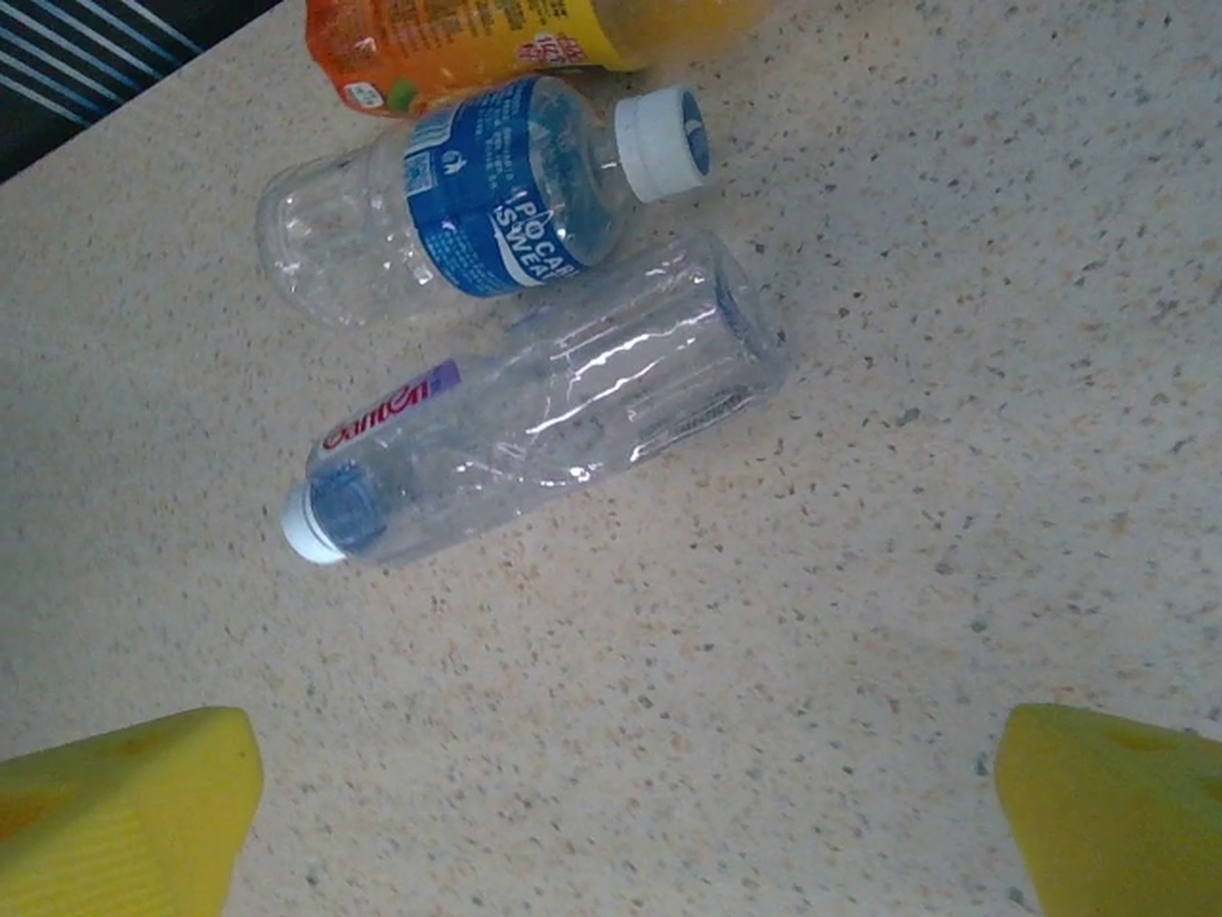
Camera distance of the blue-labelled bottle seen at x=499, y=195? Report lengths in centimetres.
Close to 22.3 cm.
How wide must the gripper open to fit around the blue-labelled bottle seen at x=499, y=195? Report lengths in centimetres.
About 5.9 cm.
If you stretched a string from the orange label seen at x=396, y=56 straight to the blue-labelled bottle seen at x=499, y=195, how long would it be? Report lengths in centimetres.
About 9.2 cm apart.
